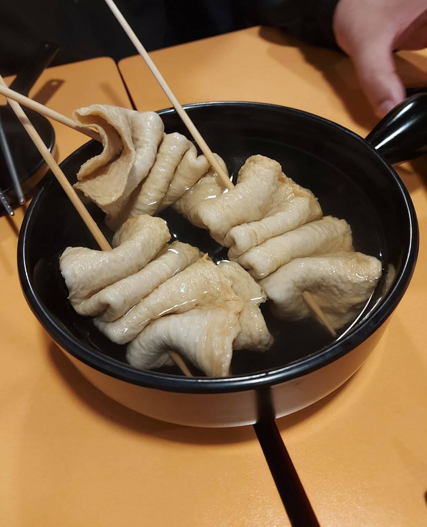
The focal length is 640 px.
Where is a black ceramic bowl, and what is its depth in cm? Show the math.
Position in the image: (296, 342)
Edge pixels: (56, 339), (407, 200)
Span in pixels = sqrt((407 - 56)^2 + (339 - 200)^2) = 378 px
Physical span: about 18.8 cm
Distance = focal length * physical span / span in pixels = 640 * 18.8 / 378 = 31.8 cm
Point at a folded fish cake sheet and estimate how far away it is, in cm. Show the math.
Position in the image: (172, 299)
Edge pixels: (103, 333), (224, 275)
Span in pixels = sqrt((224 - 103)^2 + (333 - 275)^2) = 134 px
Physical span: about 6.6 cm
Distance = focal length * physical span / span in pixels = 640 * 6.6 / 134 = 31.5 cm
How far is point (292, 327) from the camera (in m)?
0.329
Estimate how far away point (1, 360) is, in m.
0.351
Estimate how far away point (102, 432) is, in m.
0.318
